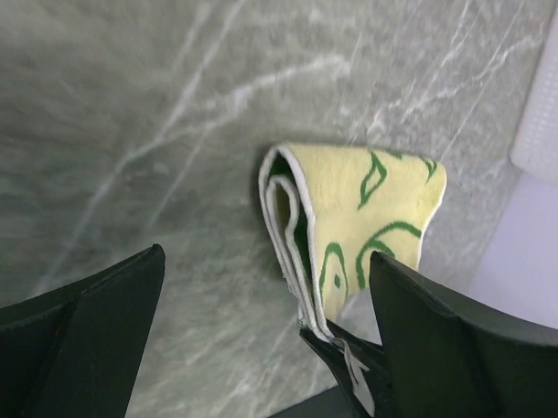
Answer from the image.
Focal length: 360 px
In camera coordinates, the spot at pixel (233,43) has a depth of 17.5cm.
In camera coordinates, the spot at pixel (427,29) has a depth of 28.6cm.
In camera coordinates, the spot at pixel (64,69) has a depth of 13.2cm.
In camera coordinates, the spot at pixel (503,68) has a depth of 42.7cm.
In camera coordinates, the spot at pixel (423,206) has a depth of 36.4cm.
